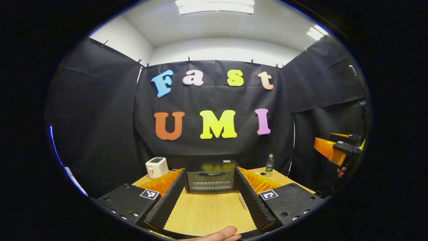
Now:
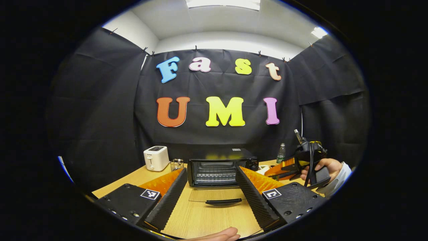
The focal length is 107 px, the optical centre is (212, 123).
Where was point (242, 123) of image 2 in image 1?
[234, 134]
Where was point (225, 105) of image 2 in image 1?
[218, 119]
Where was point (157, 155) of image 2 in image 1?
[158, 166]
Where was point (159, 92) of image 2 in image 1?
[156, 106]
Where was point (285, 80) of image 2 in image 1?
[278, 88]
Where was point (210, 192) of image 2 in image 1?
[205, 197]
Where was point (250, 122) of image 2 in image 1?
[242, 133]
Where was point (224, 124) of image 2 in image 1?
[217, 136]
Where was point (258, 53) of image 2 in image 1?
[250, 62]
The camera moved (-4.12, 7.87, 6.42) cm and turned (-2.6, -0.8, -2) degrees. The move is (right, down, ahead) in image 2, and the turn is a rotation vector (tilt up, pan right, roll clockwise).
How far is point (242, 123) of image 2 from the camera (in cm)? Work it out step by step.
In image 1: (234, 134)
Lens distortion: small
Corrected for the turn = (234, 134) rotated by (2.6, 0.8, 2) degrees = (235, 130)
Parallax in x = 235 - 242 = -7 px, too small to triangulate
Depth ≈ 84.9 cm
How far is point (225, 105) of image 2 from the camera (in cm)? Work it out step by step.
In image 1: (218, 119)
Lens distortion: small
Corrected for the turn = (218, 119) rotated by (2.6, 0.8, 2) degrees = (220, 114)
Parallax in y = 114 - 105 = 9 px, too small to triangulate
Depth ≈ 87.8 cm
